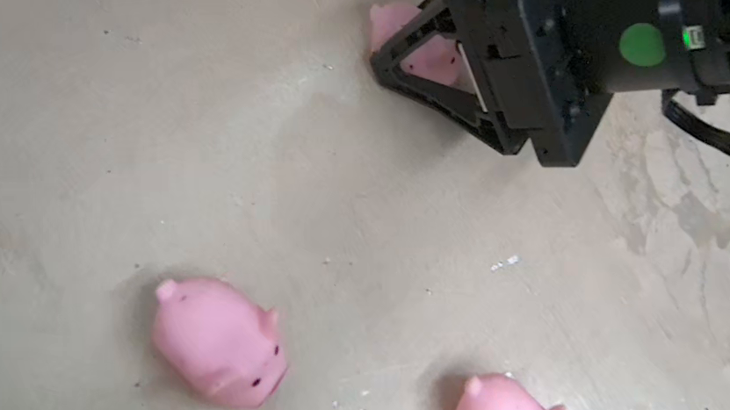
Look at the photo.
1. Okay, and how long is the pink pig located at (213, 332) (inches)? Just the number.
2
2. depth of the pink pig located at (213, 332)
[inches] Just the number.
7
